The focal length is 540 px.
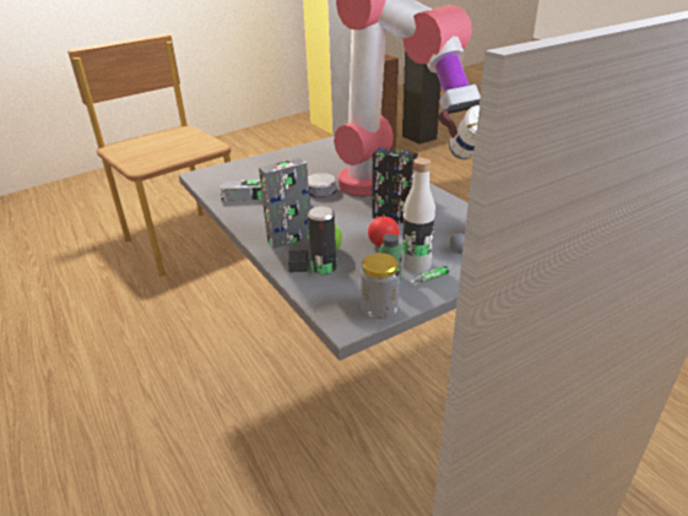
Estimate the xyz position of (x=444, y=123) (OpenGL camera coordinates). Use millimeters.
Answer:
(214, 288, -1157)

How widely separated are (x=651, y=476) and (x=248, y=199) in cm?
126.9

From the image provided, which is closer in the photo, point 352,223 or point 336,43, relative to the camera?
point 352,223

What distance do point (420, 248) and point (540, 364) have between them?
0.419m

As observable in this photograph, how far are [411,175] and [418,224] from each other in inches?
7.76

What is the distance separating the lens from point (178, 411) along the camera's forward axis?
161.3cm

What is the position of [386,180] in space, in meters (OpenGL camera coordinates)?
(0.097, 0.176, -1.227)

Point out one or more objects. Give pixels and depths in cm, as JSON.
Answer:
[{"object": "bottle", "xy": [418, 221], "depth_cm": 103.3}, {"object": "block", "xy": [298, 261], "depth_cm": 109.6}, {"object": "box", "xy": [285, 201], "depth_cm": 115.1}, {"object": "can", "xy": [321, 185], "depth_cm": 138.4}]

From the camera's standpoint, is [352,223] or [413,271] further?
[352,223]

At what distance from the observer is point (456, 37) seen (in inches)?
46.15

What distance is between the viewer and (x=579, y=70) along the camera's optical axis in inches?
18.54

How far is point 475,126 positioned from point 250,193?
23.56 inches

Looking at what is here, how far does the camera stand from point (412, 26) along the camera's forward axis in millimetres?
1169

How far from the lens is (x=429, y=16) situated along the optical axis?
1.135 m

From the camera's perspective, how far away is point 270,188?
1.117 meters

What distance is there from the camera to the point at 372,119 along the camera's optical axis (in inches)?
51.88

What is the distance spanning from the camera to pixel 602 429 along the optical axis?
931 millimetres
